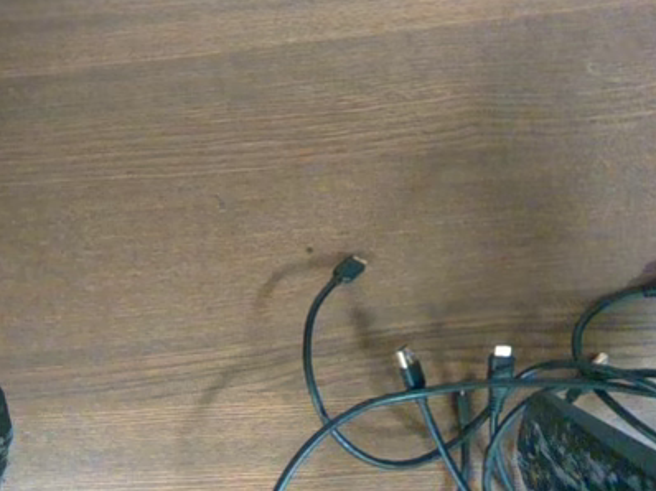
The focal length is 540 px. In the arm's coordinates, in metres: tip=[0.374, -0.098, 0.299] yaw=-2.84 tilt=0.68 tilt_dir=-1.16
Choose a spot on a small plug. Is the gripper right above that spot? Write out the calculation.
Small plug: at (407, 360)
Spot straight below the gripper: (308, 365)
Error right in the image ≈ 0.070 m
Error up in the image ≈ 0.004 m
Image right, in the arm's axes = (cos(yaw), sin(yaw)) = (cos(-2.84), sin(-2.84)) = (-0.955, -0.297)
Image up, in the arm's axes = (-sin(yaw), cos(yaw)) = (0.297, -0.955)
Move = error right · image right + error up · image up = 0.070 · (-0.955, -0.297) + 0.004 · (0.297, -0.955) = (-0.066, -0.025) m
New position = tip + move = (0.374, -0.098) + (-0.066, -0.025) = (0.308, -0.123) m
Distance to move = √((-0.066)² + (-0.025)²) = 0.071 m
Lined up (within 0.02 m)? 0.071 ≥ 0.02, so no
